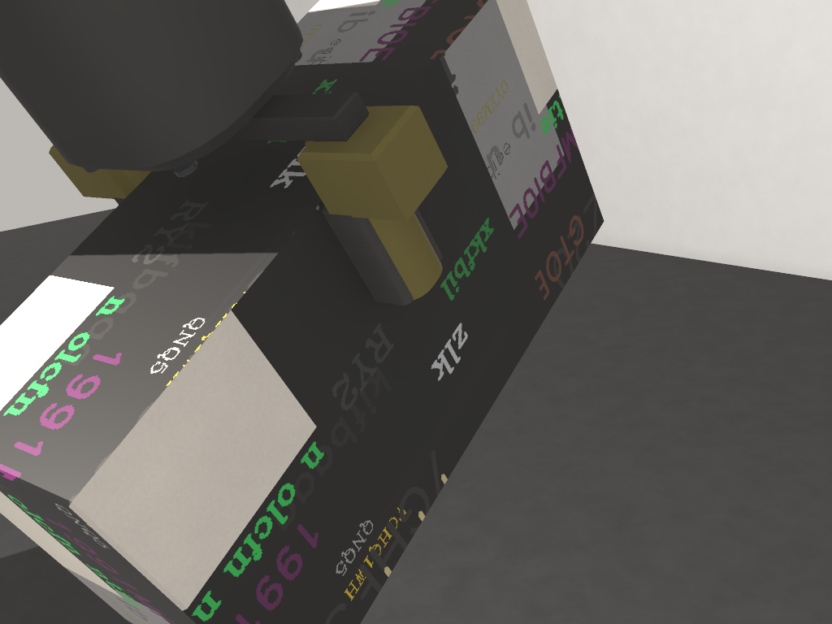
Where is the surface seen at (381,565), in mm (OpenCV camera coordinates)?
(-9, 63, 237)

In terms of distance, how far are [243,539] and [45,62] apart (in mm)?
102

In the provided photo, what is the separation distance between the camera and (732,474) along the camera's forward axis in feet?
6.011

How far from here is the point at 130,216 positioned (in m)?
0.235

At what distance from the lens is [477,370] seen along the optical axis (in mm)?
259

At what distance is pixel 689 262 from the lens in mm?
3060

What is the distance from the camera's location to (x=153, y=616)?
0.221 m

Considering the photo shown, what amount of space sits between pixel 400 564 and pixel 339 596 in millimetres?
1509

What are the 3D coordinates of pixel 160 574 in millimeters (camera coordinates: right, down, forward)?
(-49, 50, 184)

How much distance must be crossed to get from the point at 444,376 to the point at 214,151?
0.082 meters

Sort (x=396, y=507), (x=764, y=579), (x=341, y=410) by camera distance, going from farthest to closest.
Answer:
(x=764, y=579)
(x=396, y=507)
(x=341, y=410)

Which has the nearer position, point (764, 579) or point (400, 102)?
point (400, 102)

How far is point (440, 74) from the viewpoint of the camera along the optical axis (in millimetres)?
230

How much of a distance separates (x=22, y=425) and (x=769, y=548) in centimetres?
160.3

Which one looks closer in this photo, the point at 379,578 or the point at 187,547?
the point at 187,547

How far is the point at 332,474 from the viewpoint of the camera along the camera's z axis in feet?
0.717

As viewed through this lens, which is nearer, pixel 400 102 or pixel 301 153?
pixel 301 153

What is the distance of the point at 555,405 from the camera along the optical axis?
2208mm

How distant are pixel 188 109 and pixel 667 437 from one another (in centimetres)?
192.4

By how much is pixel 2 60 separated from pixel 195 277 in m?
0.057

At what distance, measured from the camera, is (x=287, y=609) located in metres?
0.212

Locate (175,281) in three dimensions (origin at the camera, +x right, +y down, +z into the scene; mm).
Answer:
(-51, -7, 205)

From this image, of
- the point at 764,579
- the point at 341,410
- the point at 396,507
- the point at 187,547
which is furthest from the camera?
the point at 764,579
